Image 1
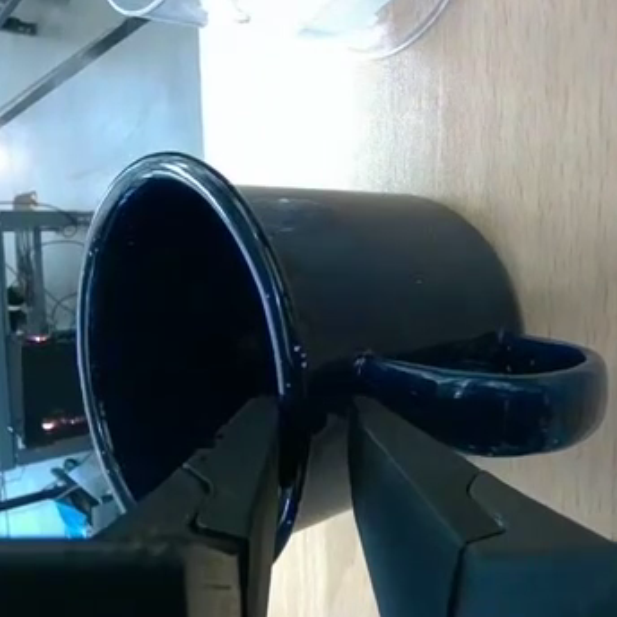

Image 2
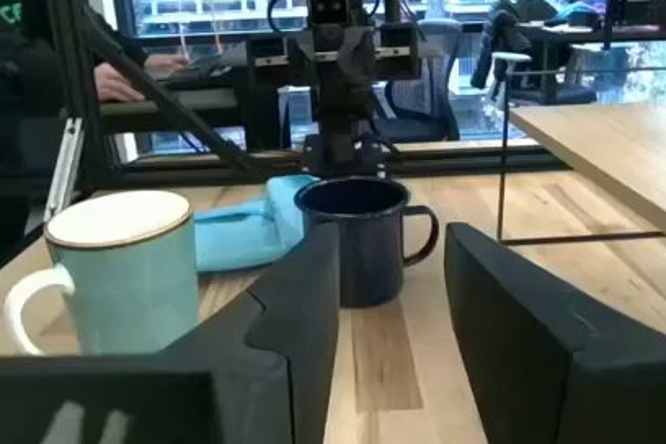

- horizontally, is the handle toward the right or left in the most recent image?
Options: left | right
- left
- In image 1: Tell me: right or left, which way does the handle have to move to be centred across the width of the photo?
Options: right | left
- left
